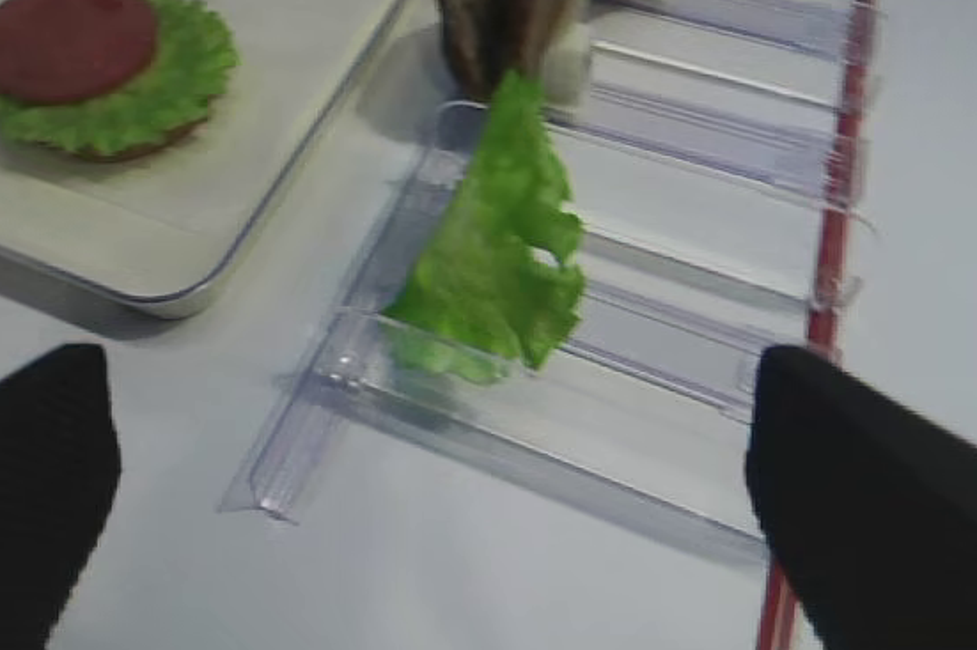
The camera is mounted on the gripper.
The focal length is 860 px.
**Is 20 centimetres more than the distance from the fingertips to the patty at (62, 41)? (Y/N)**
N

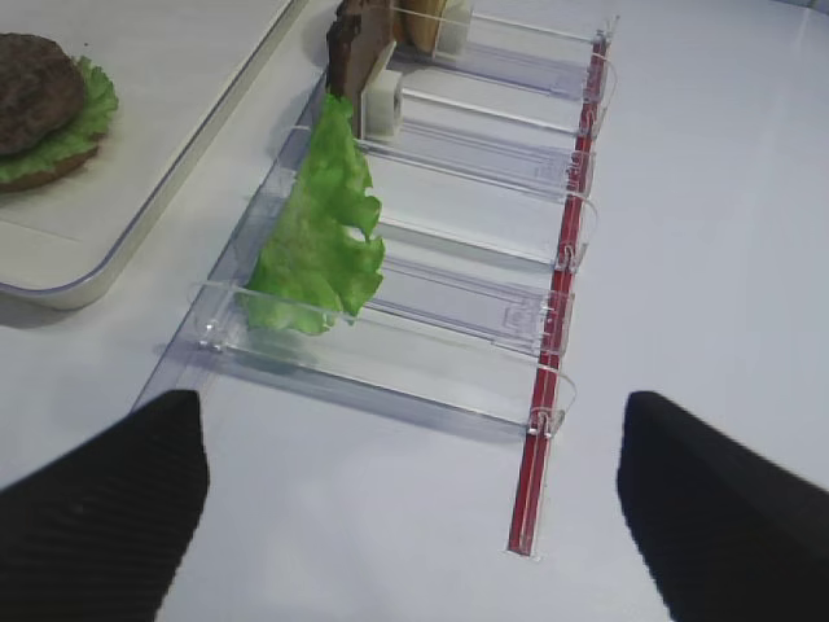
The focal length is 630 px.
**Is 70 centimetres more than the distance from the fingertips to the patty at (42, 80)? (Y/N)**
Y

